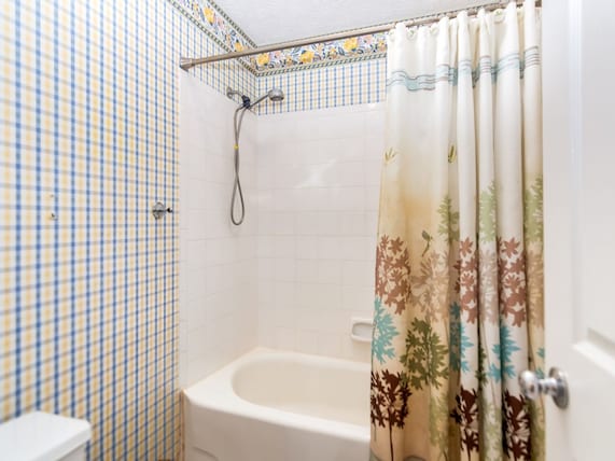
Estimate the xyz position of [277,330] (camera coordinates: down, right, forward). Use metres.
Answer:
(0.65, -0.20, 2.29)

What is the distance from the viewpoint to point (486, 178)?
1234 millimetres

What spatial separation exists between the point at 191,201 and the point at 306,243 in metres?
0.79

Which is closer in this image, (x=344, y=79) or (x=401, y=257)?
(x=401, y=257)

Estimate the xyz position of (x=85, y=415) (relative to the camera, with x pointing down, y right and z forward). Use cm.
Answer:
(62, -74, 117)

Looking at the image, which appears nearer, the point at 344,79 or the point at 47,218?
the point at 47,218

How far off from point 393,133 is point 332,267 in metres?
1.01

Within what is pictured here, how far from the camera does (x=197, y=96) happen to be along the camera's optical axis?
1.71 meters

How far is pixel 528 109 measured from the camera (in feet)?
3.99

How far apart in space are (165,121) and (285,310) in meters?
1.33

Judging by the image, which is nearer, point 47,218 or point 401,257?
point 47,218

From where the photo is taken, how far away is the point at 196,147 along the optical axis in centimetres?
171

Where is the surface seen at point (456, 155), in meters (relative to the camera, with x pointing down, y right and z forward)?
(-0.28, 0.55, 1.32)

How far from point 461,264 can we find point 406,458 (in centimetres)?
80

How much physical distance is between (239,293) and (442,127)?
1.43 metres

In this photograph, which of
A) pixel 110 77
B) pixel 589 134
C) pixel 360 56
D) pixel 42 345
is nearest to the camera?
pixel 589 134

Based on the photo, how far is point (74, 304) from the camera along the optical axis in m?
1.14

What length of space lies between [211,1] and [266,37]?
1.39 ft

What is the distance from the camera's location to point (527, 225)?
4.02 feet

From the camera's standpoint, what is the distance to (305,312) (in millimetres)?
2223

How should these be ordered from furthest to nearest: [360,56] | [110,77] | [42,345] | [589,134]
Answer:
[360,56] > [110,77] > [42,345] > [589,134]

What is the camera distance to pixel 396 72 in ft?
4.53

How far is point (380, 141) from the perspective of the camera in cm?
203
